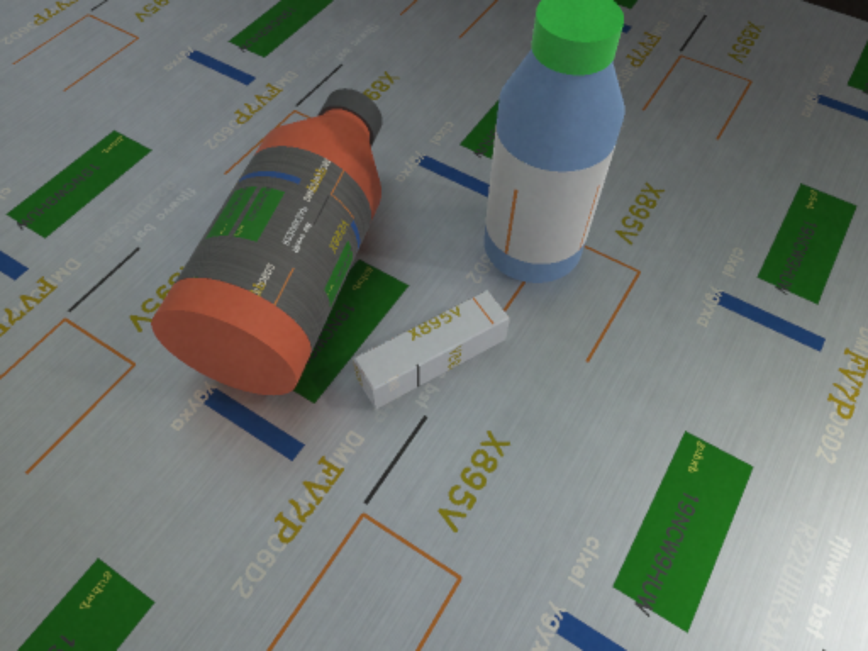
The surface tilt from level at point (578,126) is 65°.
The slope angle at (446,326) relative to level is 0°.
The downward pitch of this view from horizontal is 58°.
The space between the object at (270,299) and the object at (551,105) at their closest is 5 centimetres.
